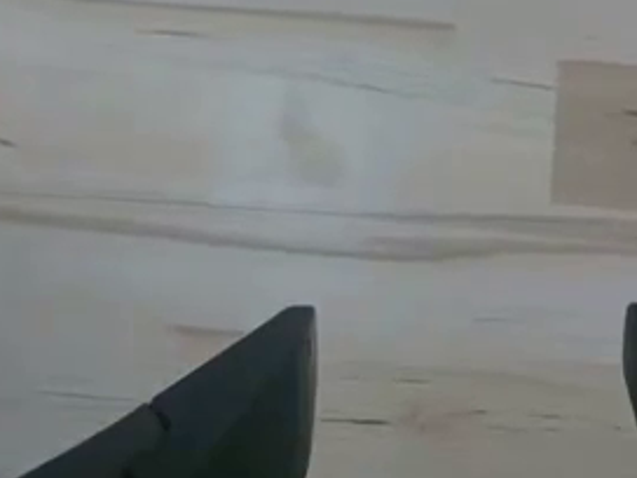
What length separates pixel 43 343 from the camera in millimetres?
230

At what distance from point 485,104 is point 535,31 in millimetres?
27

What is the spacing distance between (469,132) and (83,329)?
125mm

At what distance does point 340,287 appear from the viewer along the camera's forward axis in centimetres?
22.0

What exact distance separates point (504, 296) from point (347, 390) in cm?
5.1

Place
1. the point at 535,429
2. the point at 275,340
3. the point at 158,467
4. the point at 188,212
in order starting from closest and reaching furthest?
the point at 158,467 < the point at 275,340 < the point at 535,429 < the point at 188,212

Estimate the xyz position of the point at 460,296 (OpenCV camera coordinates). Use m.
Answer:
(0.041, 0.016, 0.214)

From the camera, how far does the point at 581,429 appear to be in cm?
20.5

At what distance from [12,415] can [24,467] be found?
0.01 m

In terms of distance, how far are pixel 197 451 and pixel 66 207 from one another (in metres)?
0.18

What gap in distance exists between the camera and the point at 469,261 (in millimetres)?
215

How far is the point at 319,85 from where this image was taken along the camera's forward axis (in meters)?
0.23

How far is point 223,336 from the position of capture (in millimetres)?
223

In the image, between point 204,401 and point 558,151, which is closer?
point 204,401

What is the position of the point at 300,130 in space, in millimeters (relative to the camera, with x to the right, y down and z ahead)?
(-5, -32, 226)

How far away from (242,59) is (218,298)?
7.2cm

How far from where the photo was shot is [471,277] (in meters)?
0.21

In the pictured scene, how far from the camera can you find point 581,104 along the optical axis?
216mm

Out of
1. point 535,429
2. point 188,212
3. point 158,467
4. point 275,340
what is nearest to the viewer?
point 158,467

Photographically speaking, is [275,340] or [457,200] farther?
[457,200]

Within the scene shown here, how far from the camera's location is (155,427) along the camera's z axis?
2.85 inches

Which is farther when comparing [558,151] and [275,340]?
[558,151]

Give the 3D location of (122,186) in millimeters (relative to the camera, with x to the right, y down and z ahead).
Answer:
(-57, -16, 232)
